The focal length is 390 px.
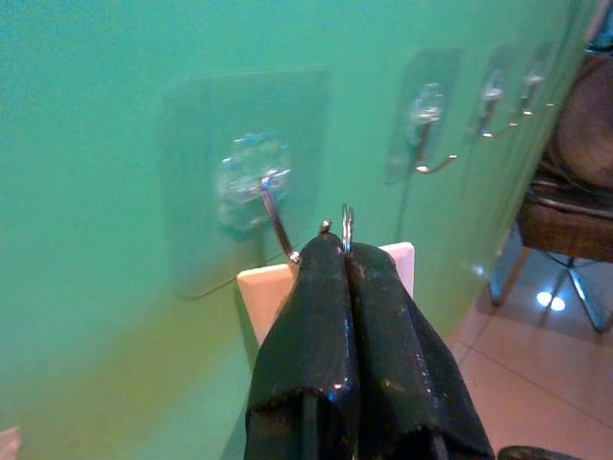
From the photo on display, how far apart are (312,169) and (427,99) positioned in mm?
82

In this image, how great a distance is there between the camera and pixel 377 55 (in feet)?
0.445

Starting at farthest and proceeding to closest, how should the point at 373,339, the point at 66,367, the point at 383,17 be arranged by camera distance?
the point at 383,17 → the point at 66,367 → the point at 373,339

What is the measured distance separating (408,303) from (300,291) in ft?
0.069

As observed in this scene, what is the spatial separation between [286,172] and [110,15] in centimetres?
6.2

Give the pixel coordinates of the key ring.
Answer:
(347, 227)

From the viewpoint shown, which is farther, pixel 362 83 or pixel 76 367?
pixel 362 83

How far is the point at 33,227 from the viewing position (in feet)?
0.249

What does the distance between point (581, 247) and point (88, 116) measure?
1201mm

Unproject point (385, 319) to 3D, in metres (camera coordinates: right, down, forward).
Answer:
(0.013, 0.016, 0.067)

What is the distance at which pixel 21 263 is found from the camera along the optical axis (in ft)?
0.252

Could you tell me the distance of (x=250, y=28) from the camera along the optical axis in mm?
92

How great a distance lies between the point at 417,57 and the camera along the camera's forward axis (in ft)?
0.515

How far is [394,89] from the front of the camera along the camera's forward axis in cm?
15.4

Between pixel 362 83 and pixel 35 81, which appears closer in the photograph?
pixel 35 81

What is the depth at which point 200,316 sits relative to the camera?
0.117 meters

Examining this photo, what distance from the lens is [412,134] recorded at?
0.595 ft

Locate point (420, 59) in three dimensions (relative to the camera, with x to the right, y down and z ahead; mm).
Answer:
(46, -70, 161)
